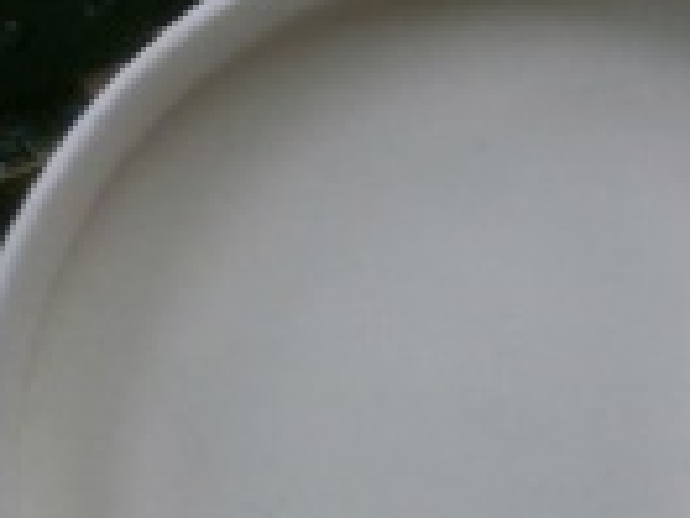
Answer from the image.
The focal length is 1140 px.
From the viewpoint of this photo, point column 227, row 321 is 7.7 cm away.
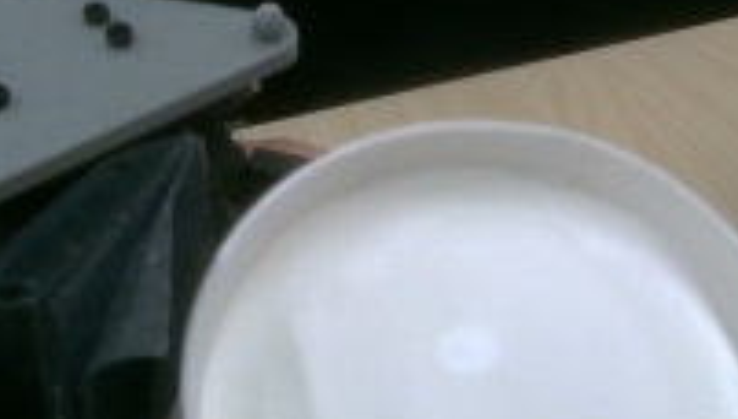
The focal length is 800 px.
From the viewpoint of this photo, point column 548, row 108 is 42.9 cm away.
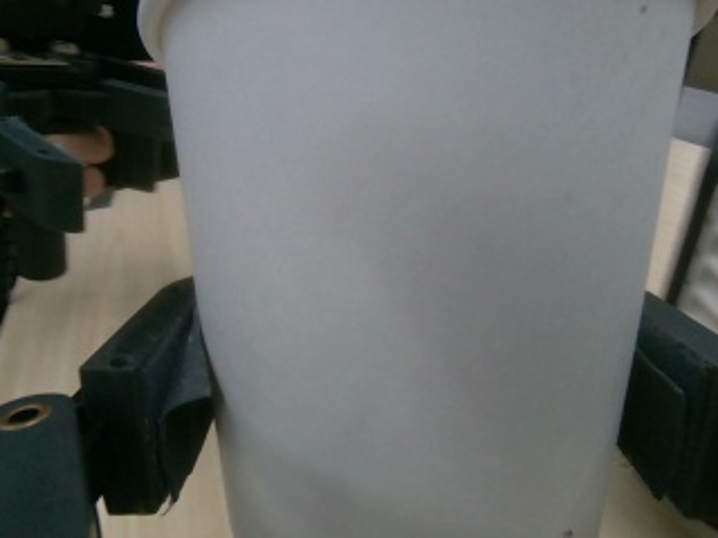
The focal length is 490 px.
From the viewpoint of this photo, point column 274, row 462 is 6.7 cm away.
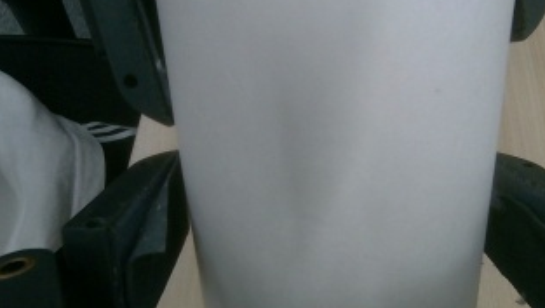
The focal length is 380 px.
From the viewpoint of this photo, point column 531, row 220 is 6.8 cm away.
